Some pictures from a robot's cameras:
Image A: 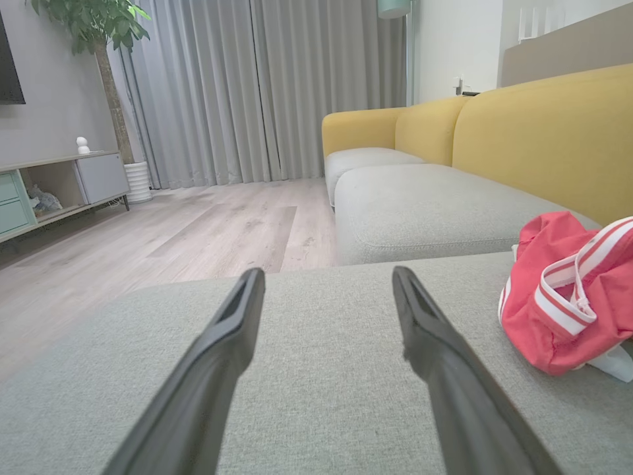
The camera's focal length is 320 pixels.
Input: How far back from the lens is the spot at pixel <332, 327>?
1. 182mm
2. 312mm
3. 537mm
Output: 2.
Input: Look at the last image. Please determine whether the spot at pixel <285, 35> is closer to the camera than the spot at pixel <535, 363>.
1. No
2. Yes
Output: 1.
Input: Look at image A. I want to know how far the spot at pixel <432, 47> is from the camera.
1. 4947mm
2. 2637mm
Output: 2.
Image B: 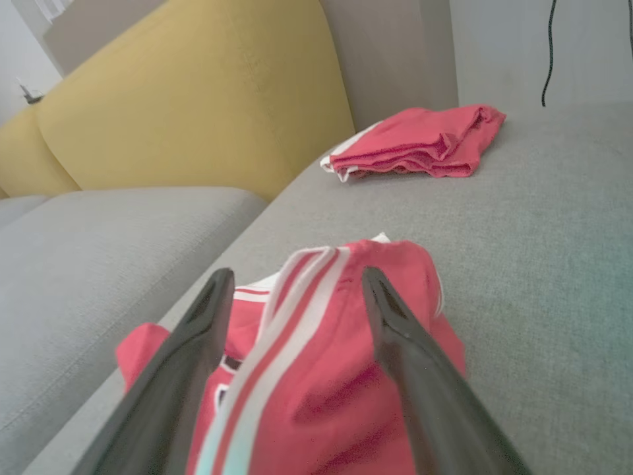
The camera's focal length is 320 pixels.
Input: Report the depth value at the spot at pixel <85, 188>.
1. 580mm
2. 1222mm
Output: 2.
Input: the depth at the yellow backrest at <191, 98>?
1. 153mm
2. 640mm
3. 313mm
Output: 2.
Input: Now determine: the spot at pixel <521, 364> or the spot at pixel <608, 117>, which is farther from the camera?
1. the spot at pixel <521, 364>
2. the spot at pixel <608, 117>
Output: 2.
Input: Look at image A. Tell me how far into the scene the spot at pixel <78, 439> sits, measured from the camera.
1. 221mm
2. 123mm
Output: 1.
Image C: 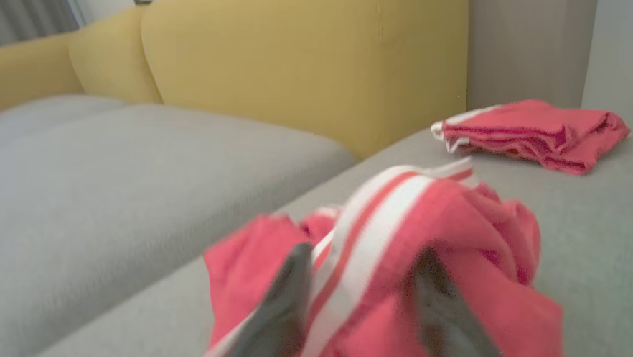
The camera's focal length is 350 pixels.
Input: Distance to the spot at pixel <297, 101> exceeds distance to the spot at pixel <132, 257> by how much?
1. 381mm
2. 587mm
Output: 1.
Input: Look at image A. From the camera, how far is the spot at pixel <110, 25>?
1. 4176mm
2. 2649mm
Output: 2.
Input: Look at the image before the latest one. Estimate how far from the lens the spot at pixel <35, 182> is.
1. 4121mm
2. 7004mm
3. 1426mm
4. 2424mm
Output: 3.
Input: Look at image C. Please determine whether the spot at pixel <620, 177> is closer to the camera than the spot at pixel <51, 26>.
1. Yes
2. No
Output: 1.
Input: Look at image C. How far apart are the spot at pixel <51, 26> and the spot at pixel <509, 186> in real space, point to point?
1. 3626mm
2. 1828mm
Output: 1.
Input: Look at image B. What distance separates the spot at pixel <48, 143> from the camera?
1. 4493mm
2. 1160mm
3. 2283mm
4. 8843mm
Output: 2.
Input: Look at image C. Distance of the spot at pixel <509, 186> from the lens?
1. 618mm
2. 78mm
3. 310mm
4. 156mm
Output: 3.
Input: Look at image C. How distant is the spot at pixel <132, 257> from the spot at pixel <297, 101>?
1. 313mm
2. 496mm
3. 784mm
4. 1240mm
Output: 2.
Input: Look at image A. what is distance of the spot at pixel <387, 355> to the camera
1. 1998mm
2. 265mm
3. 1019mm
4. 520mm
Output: 2.
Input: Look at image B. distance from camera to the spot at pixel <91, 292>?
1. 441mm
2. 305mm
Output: 1.
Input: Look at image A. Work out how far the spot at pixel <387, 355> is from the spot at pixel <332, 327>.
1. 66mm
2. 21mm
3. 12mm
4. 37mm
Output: 1.
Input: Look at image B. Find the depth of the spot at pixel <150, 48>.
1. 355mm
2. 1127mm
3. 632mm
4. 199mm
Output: 3.
